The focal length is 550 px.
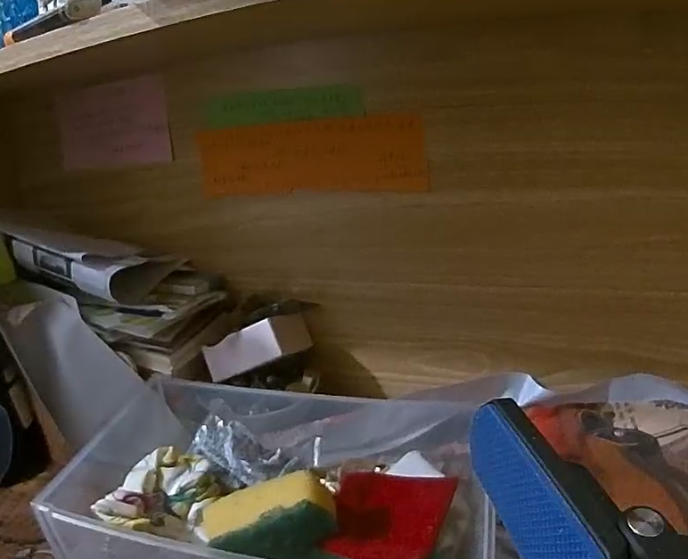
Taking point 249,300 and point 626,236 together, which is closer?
point 626,236

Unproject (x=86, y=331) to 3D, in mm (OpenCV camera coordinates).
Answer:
(-212, 45, 421)

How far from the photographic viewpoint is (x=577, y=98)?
36.8 cm

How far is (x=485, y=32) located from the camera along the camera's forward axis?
1.215 feet

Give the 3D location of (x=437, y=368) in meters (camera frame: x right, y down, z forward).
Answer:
(0.084, 0.079, 0.484)

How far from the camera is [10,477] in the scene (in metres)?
0.383

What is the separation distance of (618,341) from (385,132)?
10.25 inches

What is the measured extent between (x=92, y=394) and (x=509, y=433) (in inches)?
15.74

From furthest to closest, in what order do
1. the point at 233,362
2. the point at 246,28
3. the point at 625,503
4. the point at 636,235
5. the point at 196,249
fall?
the point at 196,249 > the point at 233,362 > the point at 636,235 > the point at 625,503 > the point at 246,28

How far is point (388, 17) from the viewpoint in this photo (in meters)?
0.308

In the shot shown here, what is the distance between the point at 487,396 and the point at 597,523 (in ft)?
1.326

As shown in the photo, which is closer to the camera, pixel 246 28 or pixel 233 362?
pixel 246 28

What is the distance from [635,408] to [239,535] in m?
0.359

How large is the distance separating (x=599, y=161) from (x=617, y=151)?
0.017 m

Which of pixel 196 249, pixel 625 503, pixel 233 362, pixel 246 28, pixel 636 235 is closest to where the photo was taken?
pixel 246 28

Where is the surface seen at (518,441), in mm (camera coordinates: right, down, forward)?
(34, 30, 98)

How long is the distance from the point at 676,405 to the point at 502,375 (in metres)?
0.168

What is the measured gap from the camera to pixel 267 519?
0.251m

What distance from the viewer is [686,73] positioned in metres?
0.331

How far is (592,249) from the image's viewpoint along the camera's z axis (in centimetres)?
40.5

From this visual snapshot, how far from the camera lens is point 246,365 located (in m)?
0.450

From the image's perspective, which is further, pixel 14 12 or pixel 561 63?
pixel 561 63

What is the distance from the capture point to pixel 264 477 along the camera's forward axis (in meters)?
0.327
